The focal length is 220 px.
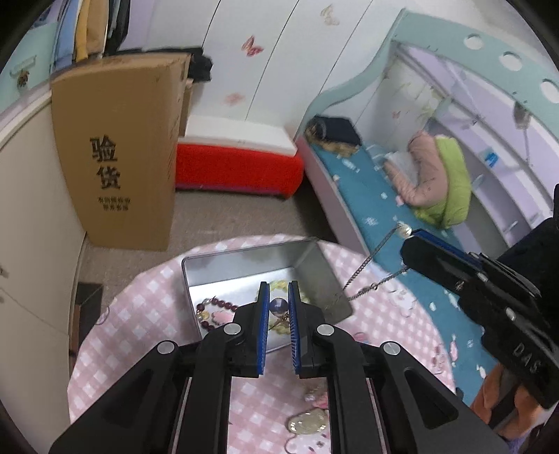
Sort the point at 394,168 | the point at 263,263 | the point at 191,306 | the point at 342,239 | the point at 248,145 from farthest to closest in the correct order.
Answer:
the point at 394,168, the point at 248,145, the point at 342,239, the point at 263,263, the point at 191,306

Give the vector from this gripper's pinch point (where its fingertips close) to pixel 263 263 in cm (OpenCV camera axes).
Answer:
(-1.9, -0.2, 10.8)

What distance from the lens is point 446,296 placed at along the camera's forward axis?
2.767 ft

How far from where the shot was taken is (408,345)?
0.27 metres

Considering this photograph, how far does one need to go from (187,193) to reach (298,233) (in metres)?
0.74

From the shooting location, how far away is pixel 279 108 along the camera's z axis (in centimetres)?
126.7

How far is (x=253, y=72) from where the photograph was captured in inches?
40.11

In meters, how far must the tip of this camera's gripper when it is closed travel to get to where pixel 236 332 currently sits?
0.06

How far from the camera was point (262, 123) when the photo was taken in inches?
52.52

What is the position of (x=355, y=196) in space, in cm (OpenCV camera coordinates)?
(38.3, -19.4, 105.9)

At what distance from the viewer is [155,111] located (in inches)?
18.39

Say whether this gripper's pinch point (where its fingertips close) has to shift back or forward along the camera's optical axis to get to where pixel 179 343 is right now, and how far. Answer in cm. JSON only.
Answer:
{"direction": "forward", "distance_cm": 4.9}

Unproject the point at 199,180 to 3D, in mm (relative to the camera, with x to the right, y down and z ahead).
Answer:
(-467, -306, 1152)

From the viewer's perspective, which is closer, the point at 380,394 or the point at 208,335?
the point at 380,394

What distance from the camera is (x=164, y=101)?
1.502ft

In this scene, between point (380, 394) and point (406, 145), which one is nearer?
point (380, 394)

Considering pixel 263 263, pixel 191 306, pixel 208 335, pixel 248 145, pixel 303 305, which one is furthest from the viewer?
pixel 248 145

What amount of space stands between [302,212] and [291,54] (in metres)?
1.07

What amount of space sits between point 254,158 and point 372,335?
1076 mm

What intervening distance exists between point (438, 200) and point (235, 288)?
142.7 cm

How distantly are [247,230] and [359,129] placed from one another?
3.922 feet

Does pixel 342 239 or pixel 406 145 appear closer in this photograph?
pixel 342 239

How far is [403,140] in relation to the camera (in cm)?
164.8

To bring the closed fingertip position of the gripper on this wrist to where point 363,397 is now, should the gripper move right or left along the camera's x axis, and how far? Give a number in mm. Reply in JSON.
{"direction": "right", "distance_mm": 24}

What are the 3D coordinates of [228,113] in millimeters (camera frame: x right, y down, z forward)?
(-337, -780, 1211)

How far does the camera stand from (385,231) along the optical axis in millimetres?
962

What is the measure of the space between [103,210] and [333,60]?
151.4 cm
